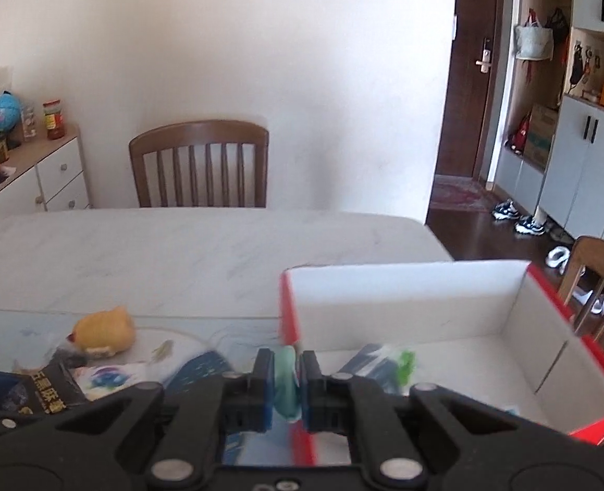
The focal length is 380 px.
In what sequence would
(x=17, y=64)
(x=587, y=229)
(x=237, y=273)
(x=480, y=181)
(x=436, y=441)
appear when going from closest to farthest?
(x=436, y=441), (x=237, y=273), (x=17, y=64), (x=587, y=229), (x=480, y=181)

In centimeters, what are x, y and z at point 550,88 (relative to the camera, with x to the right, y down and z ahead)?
(178.6, -115.2, 221.0)

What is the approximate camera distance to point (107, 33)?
1.02m

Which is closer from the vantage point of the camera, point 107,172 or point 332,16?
point 332,16

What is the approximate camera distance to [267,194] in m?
1.36

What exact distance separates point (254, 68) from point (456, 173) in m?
2.39

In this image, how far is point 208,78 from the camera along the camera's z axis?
3.743 ft

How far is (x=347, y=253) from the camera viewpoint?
0.58m

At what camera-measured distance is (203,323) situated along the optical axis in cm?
43.6

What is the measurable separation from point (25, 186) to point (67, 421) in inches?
43.32

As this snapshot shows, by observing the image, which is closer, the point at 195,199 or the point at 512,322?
the point at 512,322

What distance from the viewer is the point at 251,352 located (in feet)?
1.32

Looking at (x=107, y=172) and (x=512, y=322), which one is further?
(x=107, y=172)

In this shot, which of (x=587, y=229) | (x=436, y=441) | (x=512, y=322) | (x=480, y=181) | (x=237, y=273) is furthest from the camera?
(x=480, y=181)

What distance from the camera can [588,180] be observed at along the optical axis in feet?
5.80

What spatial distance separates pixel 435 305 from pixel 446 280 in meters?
0.03

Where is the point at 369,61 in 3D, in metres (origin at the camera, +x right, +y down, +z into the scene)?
(0.219, -0.595, 1.141)

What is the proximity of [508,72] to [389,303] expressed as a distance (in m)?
2.87

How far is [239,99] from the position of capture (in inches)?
46.68

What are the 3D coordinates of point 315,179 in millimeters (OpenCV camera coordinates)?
(48, -231, 1346)

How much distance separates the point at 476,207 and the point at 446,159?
57.9cm

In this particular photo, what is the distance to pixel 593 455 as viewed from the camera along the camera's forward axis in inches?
1.86

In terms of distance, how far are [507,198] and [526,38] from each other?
126.1cm
